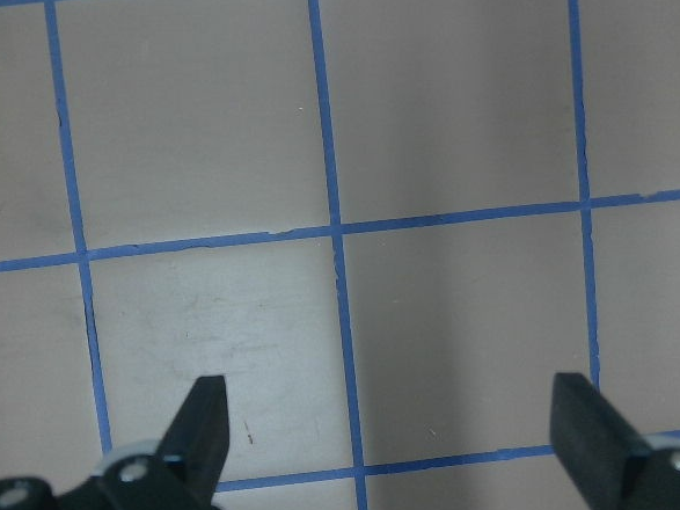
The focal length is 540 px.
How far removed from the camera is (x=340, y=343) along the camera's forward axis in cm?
52.2

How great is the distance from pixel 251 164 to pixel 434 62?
0.640 feet

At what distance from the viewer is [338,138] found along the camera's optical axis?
507 mm

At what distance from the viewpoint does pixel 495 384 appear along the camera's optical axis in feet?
1.729

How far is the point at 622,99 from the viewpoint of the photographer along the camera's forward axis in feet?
1.661

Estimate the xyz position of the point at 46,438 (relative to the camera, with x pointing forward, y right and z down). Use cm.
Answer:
(52.5, -28.2, 17.7)

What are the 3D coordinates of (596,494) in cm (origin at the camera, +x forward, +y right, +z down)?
(11.6, 5.5, 5.2)

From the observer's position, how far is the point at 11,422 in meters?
0.523

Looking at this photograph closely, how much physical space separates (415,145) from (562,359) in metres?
0.253

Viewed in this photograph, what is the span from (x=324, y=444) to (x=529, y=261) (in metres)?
0.267

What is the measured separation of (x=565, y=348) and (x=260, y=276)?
0.305m

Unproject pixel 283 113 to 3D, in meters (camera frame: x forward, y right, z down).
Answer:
(0.505, -0.053, -0.132)

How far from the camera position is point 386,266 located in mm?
517

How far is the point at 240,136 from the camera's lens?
1.659 ft

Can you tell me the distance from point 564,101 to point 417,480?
1.287 feet

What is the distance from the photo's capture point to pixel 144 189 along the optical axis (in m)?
0.508

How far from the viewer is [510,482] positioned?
0.536m

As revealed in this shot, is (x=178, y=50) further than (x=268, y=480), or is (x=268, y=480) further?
(x=268, y=480)

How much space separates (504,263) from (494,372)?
107 mm
